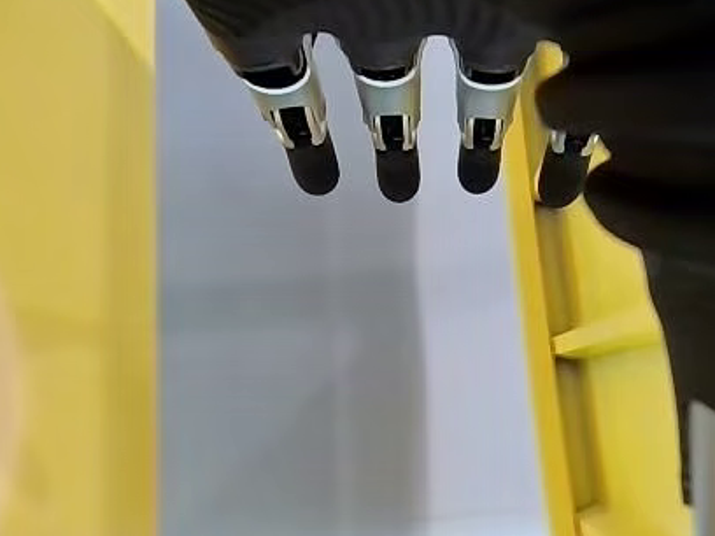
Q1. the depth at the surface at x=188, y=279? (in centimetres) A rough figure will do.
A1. The surface at x=188, y=279 sits about 72 centimetres away.

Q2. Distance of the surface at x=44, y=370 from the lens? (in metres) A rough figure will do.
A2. Close to 0.31 metres.

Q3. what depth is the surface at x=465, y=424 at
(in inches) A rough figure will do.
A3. I'd estimate 27 inches.

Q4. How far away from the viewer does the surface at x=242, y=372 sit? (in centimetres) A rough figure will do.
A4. Looks like 69 centimetres.

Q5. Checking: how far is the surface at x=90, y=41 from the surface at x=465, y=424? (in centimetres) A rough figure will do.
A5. Around 54 centimetres.

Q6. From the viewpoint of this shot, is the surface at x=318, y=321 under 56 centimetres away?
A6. No.

